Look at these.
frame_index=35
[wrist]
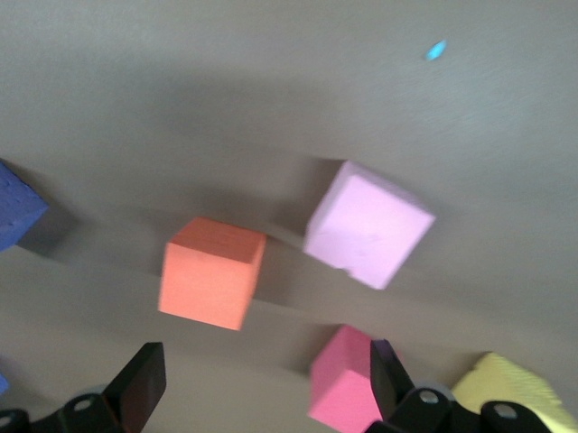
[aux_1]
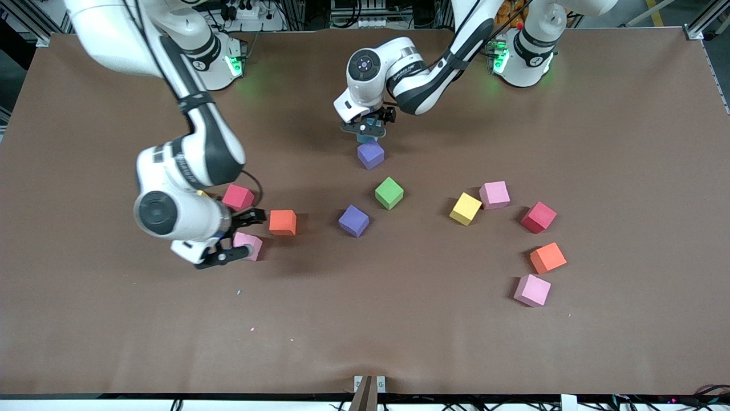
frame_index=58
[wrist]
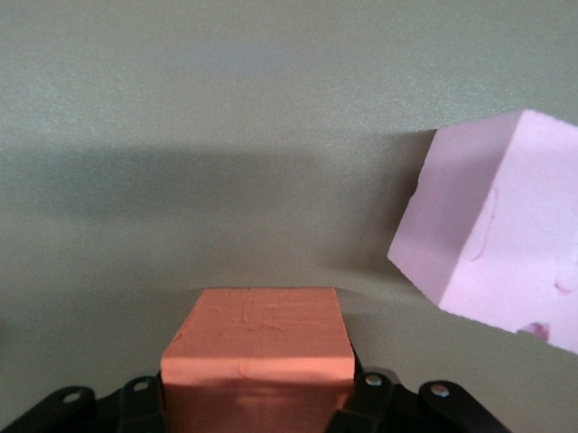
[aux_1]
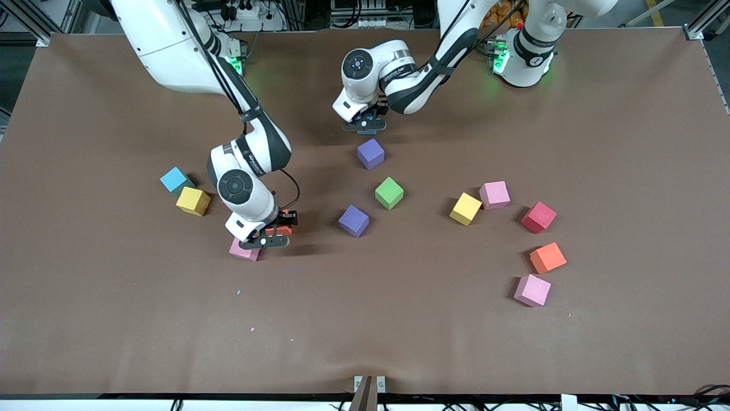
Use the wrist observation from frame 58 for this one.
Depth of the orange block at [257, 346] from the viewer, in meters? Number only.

0.115

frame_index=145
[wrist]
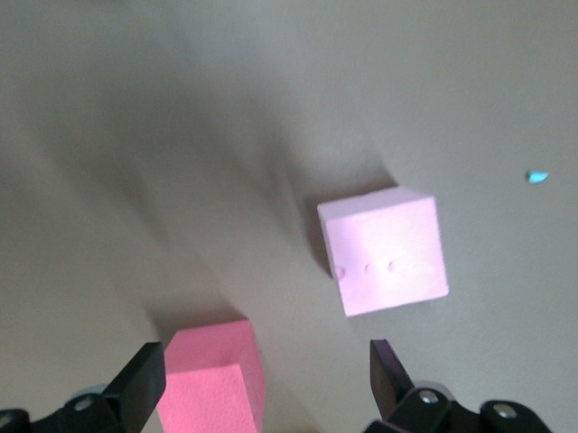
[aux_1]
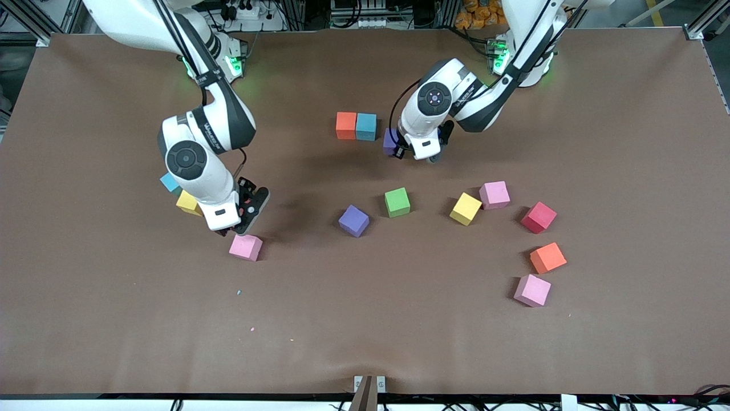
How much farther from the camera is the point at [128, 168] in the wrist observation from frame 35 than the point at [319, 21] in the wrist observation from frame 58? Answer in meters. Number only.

0.147

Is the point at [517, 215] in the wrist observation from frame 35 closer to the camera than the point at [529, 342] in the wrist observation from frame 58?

no

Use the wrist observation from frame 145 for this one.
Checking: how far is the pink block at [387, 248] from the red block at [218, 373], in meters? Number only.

0.128

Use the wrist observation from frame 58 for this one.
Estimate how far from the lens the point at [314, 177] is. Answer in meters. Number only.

0.154

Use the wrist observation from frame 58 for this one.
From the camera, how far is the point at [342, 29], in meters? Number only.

0.143

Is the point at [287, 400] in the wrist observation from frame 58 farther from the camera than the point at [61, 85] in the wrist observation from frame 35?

no

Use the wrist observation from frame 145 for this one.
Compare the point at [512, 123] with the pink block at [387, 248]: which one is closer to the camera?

pink block at [387, 248]

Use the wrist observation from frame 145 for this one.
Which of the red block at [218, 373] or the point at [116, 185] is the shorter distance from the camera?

red block at [218, 373]

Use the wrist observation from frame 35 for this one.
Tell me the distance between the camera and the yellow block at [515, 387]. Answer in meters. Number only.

0.283

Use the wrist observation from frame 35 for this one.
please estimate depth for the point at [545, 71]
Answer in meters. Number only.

0.237

